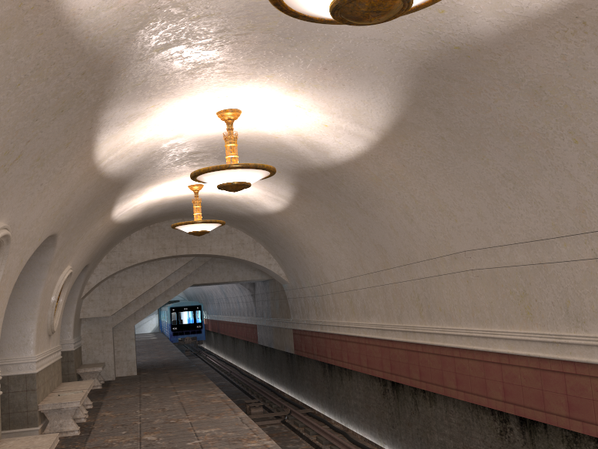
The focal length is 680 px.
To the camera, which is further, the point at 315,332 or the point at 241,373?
the point at 241,373

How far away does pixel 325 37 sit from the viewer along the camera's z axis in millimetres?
5882

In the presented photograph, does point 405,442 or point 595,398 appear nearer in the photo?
point 595,398

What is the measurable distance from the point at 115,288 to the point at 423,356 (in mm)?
9969

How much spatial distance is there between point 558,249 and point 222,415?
6.37m

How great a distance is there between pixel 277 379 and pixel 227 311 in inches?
414

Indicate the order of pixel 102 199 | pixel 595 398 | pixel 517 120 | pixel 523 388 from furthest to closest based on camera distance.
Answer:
pixel 102 199, pixel 523 388, pixel 595 398, pixel 517 120

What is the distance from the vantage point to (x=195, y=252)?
1724 centimetres

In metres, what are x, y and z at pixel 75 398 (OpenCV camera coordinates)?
(-3.45, 2.68, 10.39)

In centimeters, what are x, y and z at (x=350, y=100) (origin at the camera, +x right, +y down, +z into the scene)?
(54, -131, 724)

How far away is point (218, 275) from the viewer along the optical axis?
64.8ft

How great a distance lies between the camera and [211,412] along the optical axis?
445 inches

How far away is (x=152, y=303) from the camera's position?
19223 millimetres

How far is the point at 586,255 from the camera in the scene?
6178 mm

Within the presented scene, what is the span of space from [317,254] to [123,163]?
6053mm

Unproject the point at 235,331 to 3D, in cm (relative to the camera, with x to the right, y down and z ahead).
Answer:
(-273, 461, 2934)

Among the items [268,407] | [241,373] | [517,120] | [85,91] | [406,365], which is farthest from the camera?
[241,373]

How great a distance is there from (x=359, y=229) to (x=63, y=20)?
24.7ft

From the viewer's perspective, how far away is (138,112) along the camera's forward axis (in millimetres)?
6913

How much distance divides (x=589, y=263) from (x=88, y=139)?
4.83m

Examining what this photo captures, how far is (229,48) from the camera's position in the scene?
6.00 metres

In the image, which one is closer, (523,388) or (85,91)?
(85,91)

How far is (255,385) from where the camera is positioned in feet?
69.3
